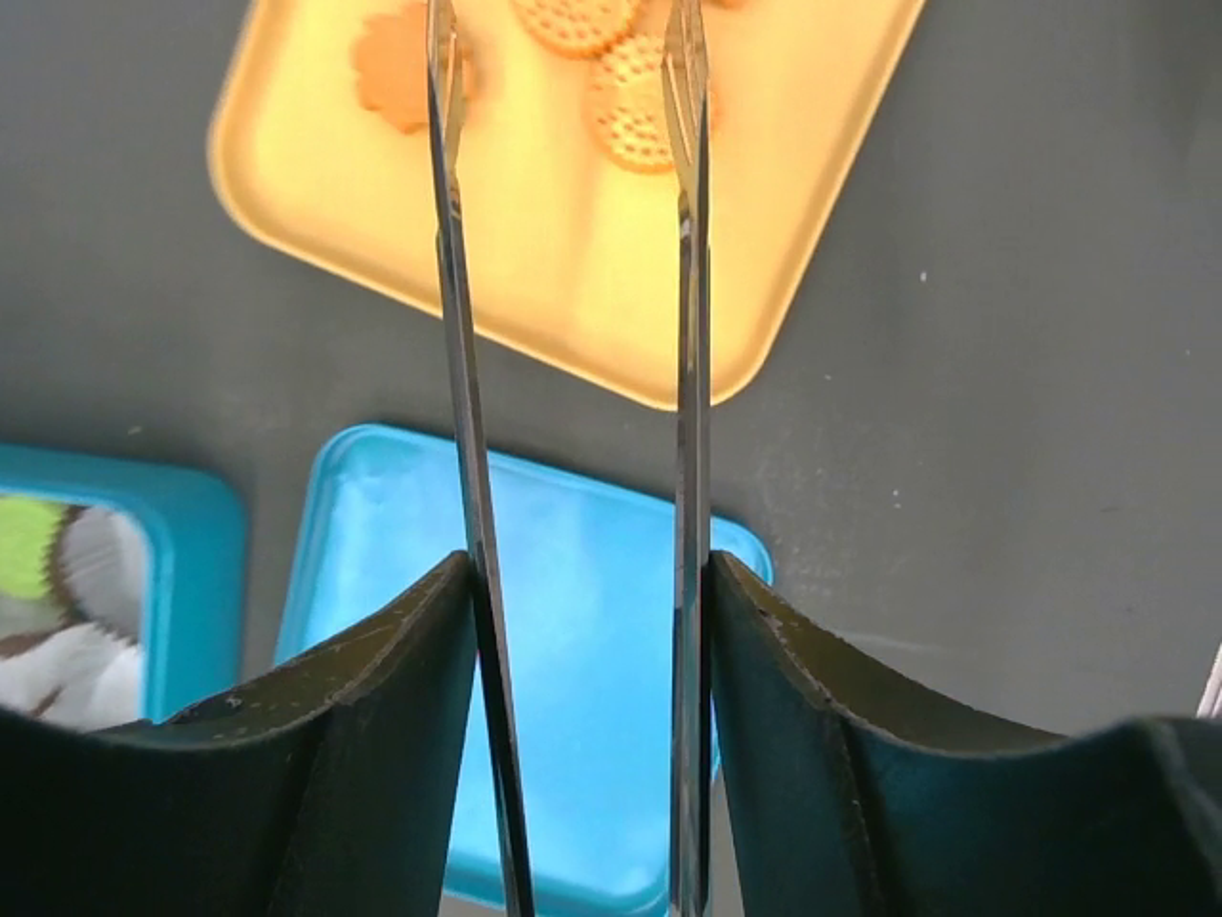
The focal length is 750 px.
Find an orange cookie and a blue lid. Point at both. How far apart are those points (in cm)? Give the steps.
Orange cookie: pixel (388, 52), depth ≈ 26.9 cm
Blue lid: pixel (587, 545), depth ≈ 30.1 cm
Gap across the image ≈ 19.5 cm
Depth gap = 30.1 − 26.9 = 3.2 cm
Straight-line distance = √(gap across the image² + depth gap²) = √(19.5² + 3.2²) = 19.8 cm
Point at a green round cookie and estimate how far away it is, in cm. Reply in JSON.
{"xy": [31, 520], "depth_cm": 28.2}
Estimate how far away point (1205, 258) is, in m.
0.280
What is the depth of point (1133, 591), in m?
0.298
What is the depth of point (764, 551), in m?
0.296
